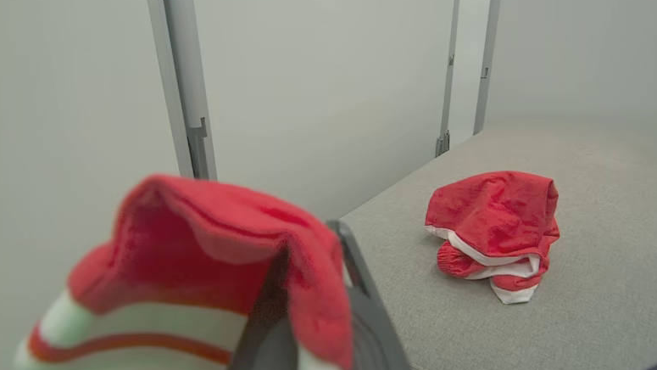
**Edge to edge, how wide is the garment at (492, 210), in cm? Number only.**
14.1

